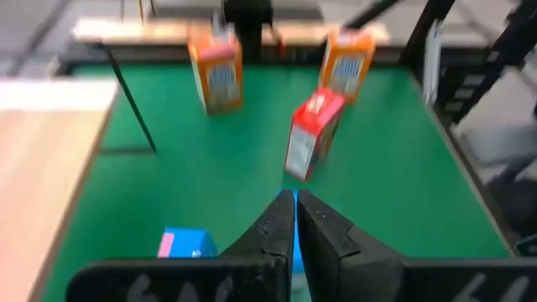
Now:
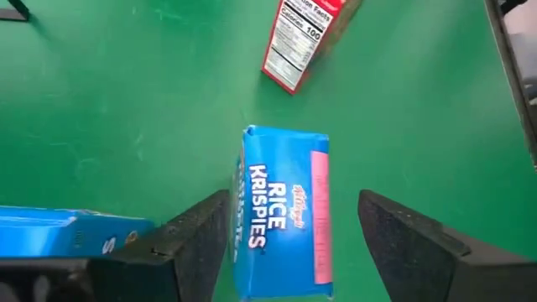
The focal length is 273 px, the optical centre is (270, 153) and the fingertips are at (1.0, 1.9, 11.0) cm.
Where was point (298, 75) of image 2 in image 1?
[305, 169]
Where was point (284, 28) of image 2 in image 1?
[294, 145]
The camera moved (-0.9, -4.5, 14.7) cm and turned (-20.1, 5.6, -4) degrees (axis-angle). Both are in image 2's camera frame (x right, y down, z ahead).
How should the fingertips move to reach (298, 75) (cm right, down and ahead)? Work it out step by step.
In image 1: (305, 169)
Lens distortion: small
Corrected for the turn = (305, 169) rotated by (20.1, -5.6, 4) degrees = (281, 73)
Disparity in x = 281 - 298 = -17 px
Pixels from centre = 281 - 270 = 11 px
Depth = (focal length × move right - pixels from centre × move ahead) / disparity = (273 × (-0.9) - 11 × 14.7) / (-17) = (-245.7 - 161.7) / (-17) = -407.4 / (-17) = 24.0 cm
Right of the camera = (x - centre x) × depth / focal length = (298 - 270) × 24.0 / 273 = 2.5 cm
Down from the camera = (y - centre y) × depth / focal length = (75 - 153) × 24.0 / 273 = -6.9 cm
From the fingertips = (right, down, depth) - fingertips = (2.5, -6.9, 24.0) - (1.0, 1.9, 11.0) = (1.5, -8.8, 13.0) cm
Between the fingers? no
